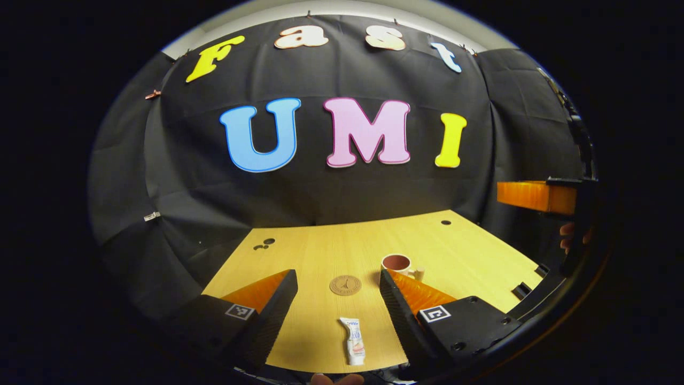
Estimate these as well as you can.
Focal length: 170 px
What's the distance between the round brown cork coaster at pixel <345, 285> and the point at <211, 137>?
A. 117.8 cm
B. 39.9 cm
C. 82.1 cm
D. 57.2 cm
C. 82.1 cm
am i right that the pale wooden tabletop at pixel <320, 251> is further from camera than the round brown cork coaster at pixel <345, 285>
A. Yes
B. No
A. Yes
What is the depth value of the point at <211, 137>?
A. 53.3 cm
B. 135.0 cm
C. 84.8 cm
D. 33.5 cm
A. 53.3 cm
Which is nearest the camera out of the point at <354, 183> and the point at <328, 295>?
A. the point at <328, 295>
B. the point at <354, 183>
A. the point at <328, 295>
